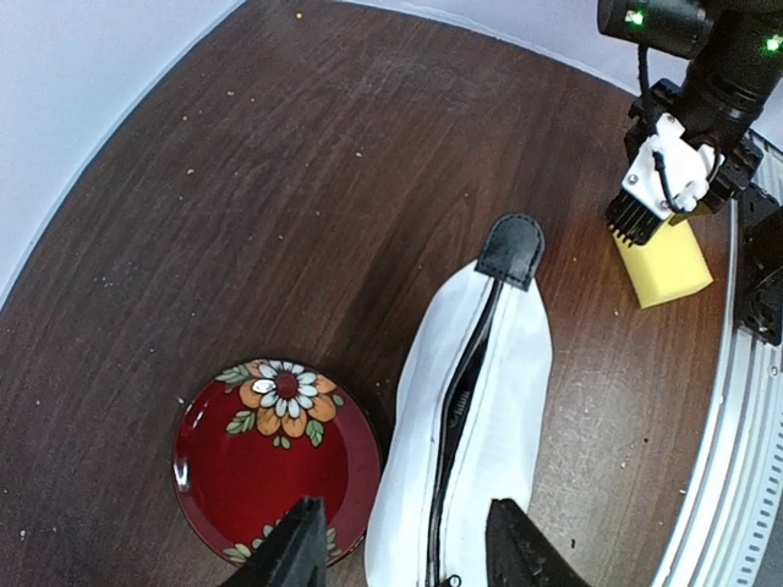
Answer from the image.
Judged by distance to the camera, the yellow sponge versus the zip is farther.
Relative to the yellow sponge at 667,269, the red plate at 270,437 is, in the camera's directions, 31.6 cm left, 12.5 cm down and 1.8 cm back.
For the yellow sponge versus the zip in the camera frame, the vertical direction is up.
The side of the image the zip must move toward to reach the red plate at 270,437 is the left.
